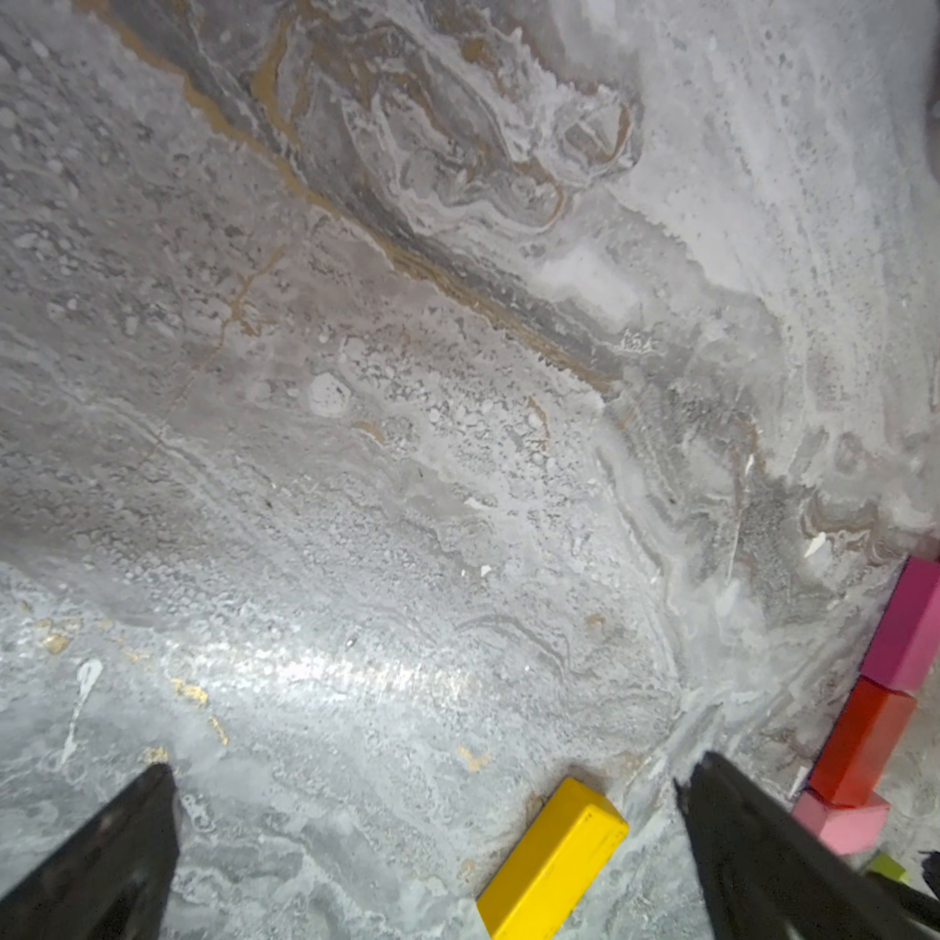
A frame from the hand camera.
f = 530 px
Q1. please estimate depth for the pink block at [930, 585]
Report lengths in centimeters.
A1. about 24.6 centimeters

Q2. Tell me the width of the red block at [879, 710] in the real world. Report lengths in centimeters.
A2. about 3.1 centimeters

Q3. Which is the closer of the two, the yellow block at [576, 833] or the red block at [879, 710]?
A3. the yellow block

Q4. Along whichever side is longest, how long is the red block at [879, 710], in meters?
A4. about 0.061 meters

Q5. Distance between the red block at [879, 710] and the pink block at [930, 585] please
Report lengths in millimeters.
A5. about 62 millimeters

